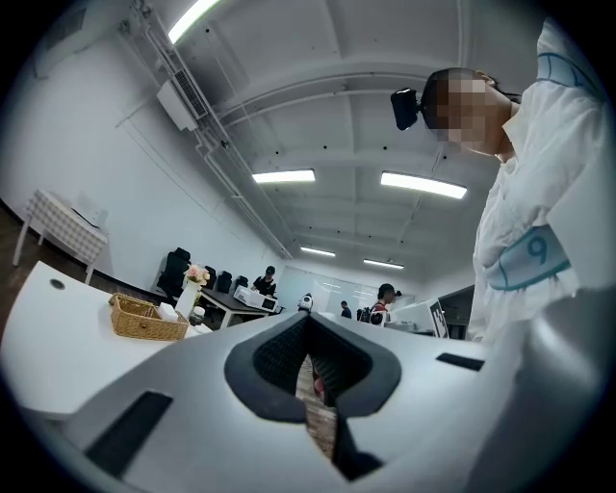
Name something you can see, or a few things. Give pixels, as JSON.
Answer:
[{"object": "box", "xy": [144, 319]}]

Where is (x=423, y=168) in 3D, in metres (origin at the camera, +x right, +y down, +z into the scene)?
(1.983, -1.289, 1.924)

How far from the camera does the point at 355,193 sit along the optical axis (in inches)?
123.75

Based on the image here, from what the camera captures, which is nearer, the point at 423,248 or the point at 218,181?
the point at 218,181

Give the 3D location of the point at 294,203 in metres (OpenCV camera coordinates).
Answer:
(-0.405, -1.210, 4.299)

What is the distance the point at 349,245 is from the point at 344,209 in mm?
1827

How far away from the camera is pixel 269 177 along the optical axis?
2285 mm

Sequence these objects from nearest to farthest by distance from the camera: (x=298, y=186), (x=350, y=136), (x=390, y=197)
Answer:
1. (x=350, y=136)
2. (x=390, y=197)
3. (x=298, y=186)

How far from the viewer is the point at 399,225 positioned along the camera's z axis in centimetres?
363.8

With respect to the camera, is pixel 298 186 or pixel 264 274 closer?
pixel 298 186

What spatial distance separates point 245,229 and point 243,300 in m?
2.446

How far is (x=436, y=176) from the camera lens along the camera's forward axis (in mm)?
1808

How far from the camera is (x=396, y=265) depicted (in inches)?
148.55

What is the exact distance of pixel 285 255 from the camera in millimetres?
6136

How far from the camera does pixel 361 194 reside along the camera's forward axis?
3.208 m

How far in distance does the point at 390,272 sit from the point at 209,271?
5684 millimetres

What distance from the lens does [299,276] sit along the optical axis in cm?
568.6

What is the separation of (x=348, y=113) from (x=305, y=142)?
3.193ft
